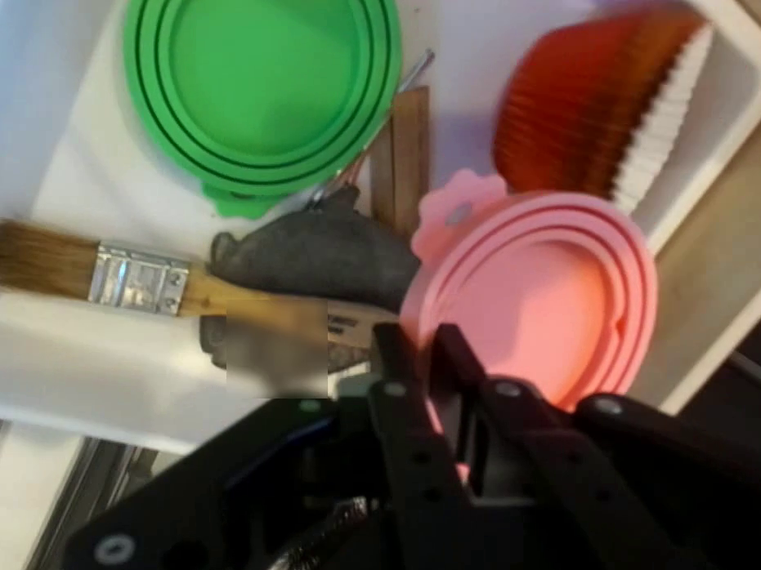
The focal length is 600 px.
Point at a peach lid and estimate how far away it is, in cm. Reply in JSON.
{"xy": [538, 302], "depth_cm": 17.5}
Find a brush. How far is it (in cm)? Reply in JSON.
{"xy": [136, 278], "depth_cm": 20.9}
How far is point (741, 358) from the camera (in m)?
0.396
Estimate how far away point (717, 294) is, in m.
0.224
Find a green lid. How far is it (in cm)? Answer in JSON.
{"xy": [269, 74], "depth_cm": 19.0}
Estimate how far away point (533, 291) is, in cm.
17.3
